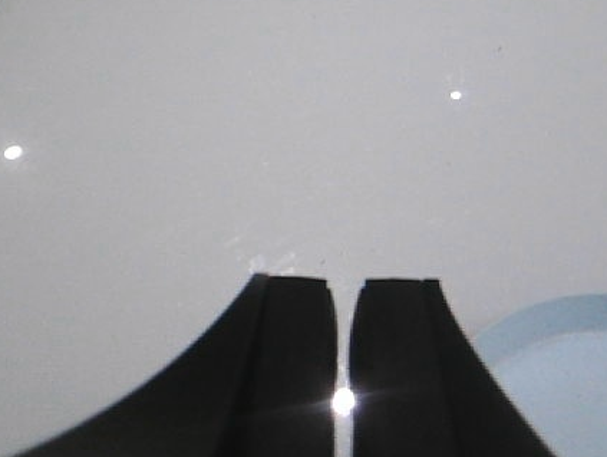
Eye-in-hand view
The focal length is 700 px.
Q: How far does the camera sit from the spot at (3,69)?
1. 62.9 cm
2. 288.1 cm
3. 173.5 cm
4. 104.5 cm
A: 1
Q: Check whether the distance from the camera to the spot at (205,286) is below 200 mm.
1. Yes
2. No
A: 2
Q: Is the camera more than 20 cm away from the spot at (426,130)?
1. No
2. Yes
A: 2
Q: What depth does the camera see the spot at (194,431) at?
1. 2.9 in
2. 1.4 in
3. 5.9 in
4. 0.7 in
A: 1
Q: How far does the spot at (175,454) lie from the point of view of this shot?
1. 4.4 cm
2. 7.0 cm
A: 2
